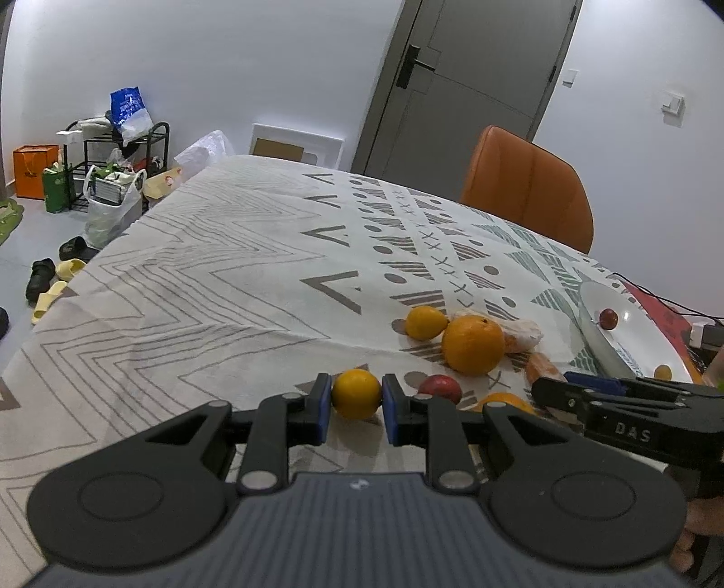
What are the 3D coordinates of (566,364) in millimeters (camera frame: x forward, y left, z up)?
(254, -184, -56)

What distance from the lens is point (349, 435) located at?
0.155 meters

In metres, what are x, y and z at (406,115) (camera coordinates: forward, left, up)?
(1.458, -0.230, 0.915)

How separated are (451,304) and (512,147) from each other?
66.9 cm

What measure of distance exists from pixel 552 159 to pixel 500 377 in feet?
2.756

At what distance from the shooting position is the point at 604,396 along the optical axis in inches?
5.80

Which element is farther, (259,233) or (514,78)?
(514,78)

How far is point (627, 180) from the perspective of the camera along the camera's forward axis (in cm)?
90.9

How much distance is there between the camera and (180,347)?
16.4 cm

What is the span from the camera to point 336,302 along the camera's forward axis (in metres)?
0.229

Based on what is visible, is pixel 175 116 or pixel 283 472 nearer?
pixel 283 472

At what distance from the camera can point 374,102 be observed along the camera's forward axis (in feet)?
4.640

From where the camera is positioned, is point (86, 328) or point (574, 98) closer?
point (86, 328)

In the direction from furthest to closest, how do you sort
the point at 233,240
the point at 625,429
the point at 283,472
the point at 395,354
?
the point at 233,240, the point at 395,354, the point at 625,429, the point at 283,472

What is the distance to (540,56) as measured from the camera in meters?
1.220

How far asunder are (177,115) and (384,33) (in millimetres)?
1099

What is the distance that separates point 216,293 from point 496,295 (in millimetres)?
244

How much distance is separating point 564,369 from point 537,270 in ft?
0.583

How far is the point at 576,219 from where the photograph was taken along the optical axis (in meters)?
0.781

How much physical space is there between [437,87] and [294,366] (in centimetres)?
166.0

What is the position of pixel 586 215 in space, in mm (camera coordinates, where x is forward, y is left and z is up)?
(768, -640, 245)

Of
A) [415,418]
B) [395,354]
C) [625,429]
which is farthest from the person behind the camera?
[395,354]

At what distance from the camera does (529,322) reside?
0.893 ft
